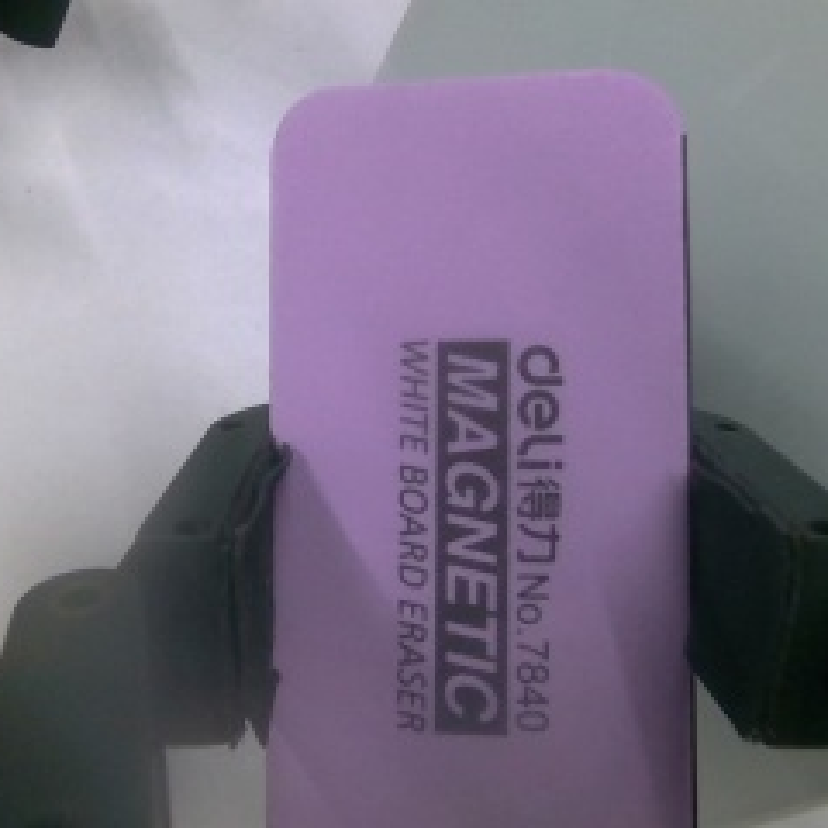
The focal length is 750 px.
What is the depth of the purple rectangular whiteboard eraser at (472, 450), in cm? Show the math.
Real size ≈ 4.6 cm
Opposite edges: (294, 450), (684, 450)
Apparent size = 684 − 294 = 390 px
Distance from the camera = focal length × real size / apparent size = 750 × 4.6 / 390 = 8.8 cm
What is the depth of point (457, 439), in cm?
8.9
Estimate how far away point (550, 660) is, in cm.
8.6
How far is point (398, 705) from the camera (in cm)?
8.8
